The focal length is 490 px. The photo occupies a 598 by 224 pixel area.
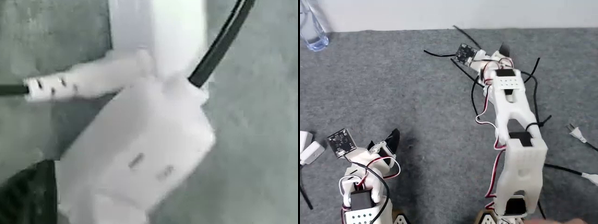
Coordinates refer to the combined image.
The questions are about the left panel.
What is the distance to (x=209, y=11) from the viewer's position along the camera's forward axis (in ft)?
0.659

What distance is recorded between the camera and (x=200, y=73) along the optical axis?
16.4cm

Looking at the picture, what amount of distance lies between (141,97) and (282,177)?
12.5 centimetres

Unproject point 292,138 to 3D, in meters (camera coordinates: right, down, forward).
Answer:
(0.068, 0.012, 0.243)

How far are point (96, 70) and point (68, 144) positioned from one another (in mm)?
31

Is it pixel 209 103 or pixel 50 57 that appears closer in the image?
pixel 50 57

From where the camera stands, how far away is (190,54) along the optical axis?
0.516 ft

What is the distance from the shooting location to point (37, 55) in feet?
0.508

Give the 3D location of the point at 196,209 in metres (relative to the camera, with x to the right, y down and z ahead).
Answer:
(0.019, 0.040, 0.207)

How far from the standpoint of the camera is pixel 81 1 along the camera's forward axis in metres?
0.163

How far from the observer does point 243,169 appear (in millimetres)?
223

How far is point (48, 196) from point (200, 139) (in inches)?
1.90

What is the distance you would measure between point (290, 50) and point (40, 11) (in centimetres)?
12.9

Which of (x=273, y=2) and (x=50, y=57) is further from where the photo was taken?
(x=273, y=2)

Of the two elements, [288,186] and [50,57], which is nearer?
[50,57]

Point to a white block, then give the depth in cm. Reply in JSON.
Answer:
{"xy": [155, 1], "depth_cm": 15.1}

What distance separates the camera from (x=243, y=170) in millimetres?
223

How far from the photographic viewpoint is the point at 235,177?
0.722 feet
